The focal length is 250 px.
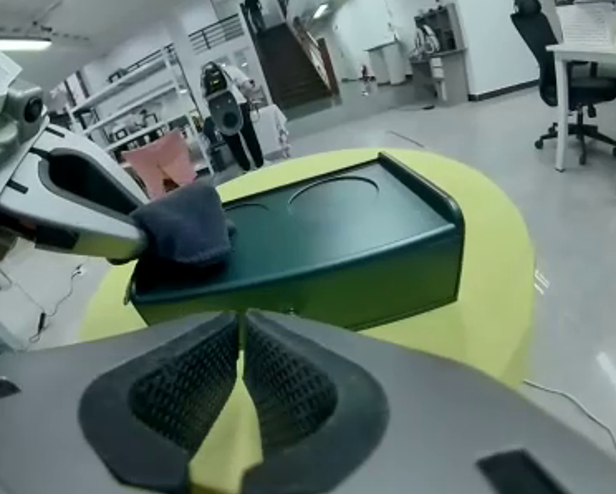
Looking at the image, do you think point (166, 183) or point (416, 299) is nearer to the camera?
point (416, 299)

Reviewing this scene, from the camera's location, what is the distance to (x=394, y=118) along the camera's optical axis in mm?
3215

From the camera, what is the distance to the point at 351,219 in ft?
0.672

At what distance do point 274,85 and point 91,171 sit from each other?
6.267 metres

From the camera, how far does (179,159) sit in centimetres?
222.3

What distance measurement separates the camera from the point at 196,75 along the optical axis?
112.86 inches

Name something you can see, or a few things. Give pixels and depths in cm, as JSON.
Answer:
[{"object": "cloth", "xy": [186, 224], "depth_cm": 16.5}, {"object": "box", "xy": [327, 231], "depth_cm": 20.0}]

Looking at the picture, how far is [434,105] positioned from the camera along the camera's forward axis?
318.7 cm

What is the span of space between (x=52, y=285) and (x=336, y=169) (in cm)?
310.8

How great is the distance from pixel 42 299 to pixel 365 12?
6.841 meters

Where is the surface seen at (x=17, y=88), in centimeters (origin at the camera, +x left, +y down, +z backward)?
(16.9, -8.7, -6.4)

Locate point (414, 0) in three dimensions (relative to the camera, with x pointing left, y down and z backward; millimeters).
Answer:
(-1882, -3459, -2659)

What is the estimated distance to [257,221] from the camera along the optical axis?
0.761 ft

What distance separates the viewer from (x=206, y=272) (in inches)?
7.34

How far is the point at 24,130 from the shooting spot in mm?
79

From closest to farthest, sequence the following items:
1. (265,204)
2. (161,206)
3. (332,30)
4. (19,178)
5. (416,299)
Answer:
(19,178) < (161,206) < (416,299) < (265,204) < (332,30)

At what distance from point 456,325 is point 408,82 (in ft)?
16.069

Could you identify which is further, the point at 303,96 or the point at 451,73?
the point at 303,96
